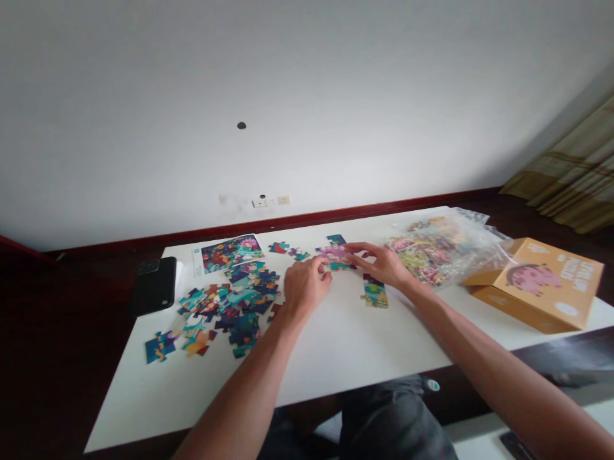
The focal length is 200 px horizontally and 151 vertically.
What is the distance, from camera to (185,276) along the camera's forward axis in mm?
472

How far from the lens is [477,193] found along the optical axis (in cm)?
199.9

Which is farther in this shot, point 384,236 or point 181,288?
point 384,236

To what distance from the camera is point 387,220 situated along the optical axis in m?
0.615

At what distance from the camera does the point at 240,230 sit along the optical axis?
63.15 inches

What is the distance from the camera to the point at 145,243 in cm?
150.3

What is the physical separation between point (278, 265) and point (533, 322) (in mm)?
488

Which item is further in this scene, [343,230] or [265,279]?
[343,230]

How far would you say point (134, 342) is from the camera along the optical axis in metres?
0.357

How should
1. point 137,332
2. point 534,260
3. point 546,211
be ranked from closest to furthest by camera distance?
point 137,332
point 534,260
point 546,211

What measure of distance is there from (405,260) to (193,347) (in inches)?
19.35

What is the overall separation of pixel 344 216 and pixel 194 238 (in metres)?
1.395

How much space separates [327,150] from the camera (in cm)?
138.5

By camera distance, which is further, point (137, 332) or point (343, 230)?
point (343, 230)

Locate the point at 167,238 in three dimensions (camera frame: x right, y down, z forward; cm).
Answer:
(-112.1, 9.0, 151.8)

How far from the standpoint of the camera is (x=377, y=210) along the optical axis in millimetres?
1969

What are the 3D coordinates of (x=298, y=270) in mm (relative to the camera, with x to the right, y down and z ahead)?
(-19, 108, 401)

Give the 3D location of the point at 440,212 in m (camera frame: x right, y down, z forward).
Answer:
(0.384, -0.067, 0.601)

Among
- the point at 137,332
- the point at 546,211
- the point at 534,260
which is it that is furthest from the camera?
the point at 546,211

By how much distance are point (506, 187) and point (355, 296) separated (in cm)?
240.0

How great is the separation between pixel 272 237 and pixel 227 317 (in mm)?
283

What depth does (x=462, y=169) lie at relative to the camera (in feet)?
5.443

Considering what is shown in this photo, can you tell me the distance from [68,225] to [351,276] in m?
2.070
